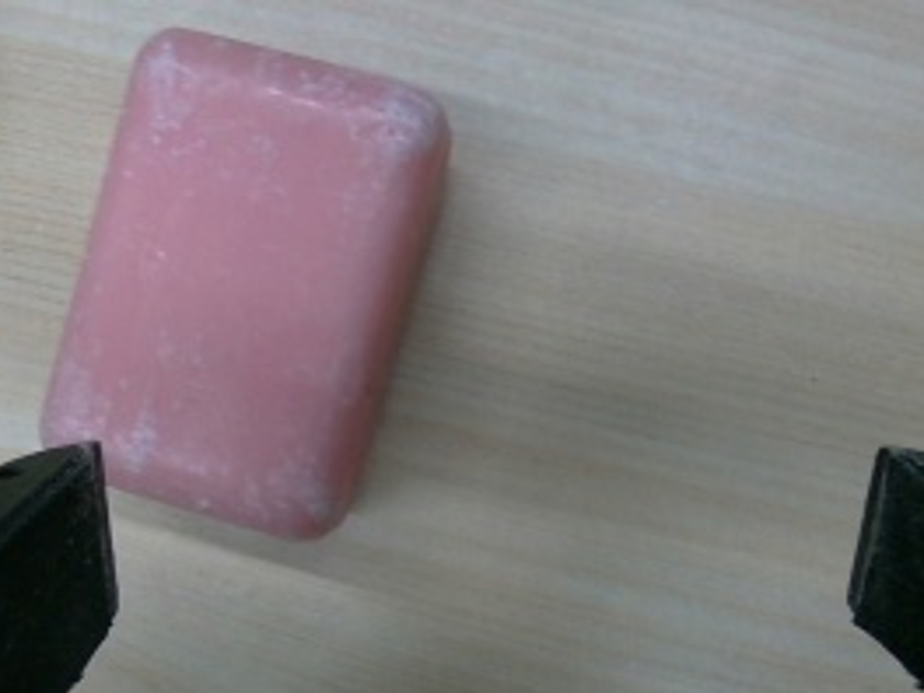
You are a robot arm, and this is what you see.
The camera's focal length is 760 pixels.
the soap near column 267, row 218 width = 5.3 cm
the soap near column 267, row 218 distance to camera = 12.0 cm
